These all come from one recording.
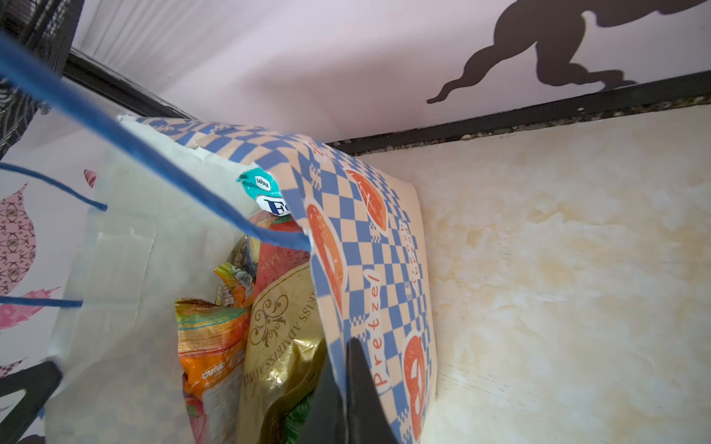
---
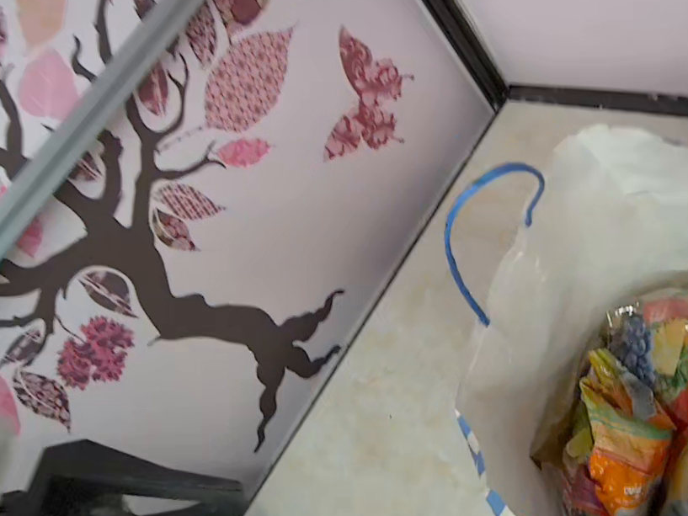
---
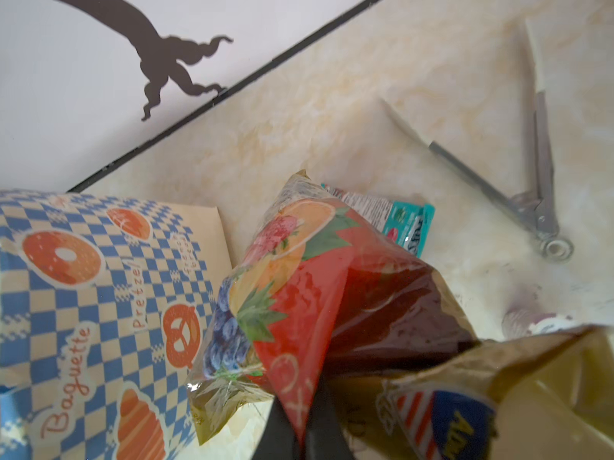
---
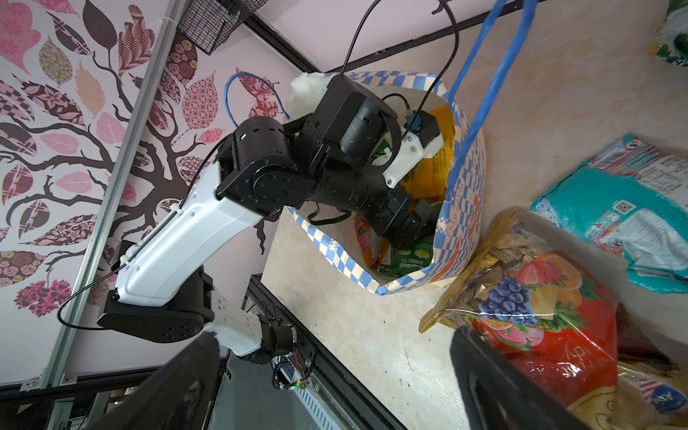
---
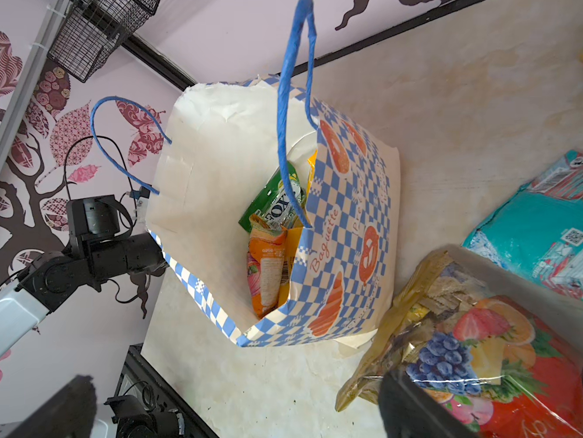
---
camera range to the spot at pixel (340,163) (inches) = 10
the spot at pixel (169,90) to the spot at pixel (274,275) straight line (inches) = 26
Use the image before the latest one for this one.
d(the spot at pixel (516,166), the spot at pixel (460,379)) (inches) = 15
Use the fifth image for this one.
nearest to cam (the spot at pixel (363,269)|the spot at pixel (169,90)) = spot at pixel (363,269)
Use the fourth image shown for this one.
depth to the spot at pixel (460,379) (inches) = 4
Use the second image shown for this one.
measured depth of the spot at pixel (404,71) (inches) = 32
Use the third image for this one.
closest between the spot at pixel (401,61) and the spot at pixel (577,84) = spot at pixel (577,84)
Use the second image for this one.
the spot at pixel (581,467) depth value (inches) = 14
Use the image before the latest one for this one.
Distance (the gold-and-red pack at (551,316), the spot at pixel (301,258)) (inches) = 22
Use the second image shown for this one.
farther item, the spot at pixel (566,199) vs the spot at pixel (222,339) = spot at pixel (222,339)
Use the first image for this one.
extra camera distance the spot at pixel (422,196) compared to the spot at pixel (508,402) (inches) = 4
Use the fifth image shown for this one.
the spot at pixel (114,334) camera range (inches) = 29
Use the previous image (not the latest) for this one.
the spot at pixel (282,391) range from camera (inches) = 24
